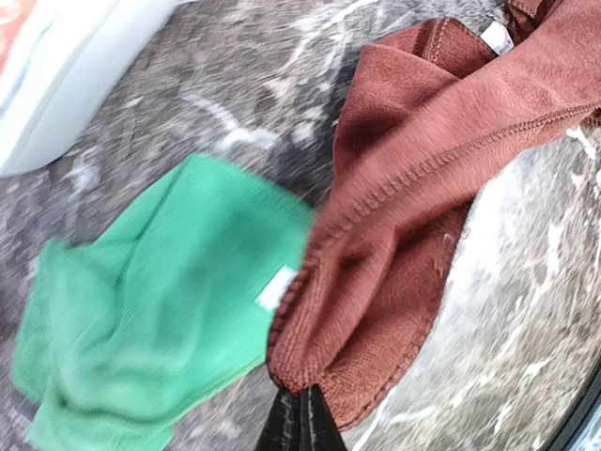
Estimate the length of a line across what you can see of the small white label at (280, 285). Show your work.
True size ≈ 2.9 cm
Edges: (264, 307), (292, 269)
Size in pixels = √((292 - 264)² + (307 - 269)²) = 47 px
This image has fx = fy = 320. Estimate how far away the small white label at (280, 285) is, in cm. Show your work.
Distance from the camera = focal length · true size / size in pixels = 320 · 2.9 / 47 = 19.7 cm
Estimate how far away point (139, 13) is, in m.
0.16
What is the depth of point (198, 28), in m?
0.19
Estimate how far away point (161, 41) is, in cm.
19.5
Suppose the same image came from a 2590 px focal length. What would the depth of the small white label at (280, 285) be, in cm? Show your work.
Distance from the camera = focal length · true size / size in pixels = 2590 · 2.9 / 47 = 159.8 cm
